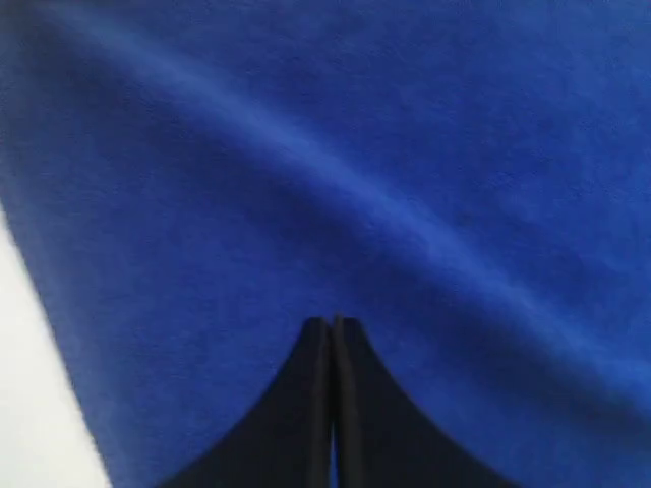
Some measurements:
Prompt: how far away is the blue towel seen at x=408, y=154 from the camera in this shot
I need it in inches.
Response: 7.2 inches

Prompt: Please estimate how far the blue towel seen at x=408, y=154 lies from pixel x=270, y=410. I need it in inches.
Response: 4.9 inches

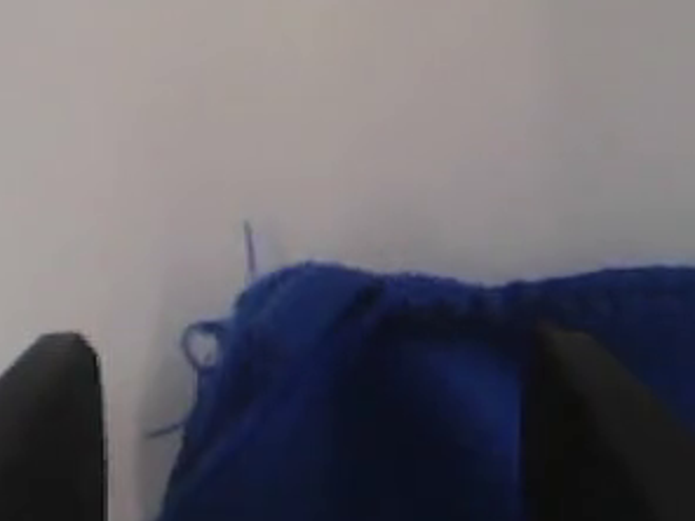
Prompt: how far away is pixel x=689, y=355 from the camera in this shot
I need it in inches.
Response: 5.9 inches

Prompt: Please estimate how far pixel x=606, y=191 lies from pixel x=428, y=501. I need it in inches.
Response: 2.0 inches

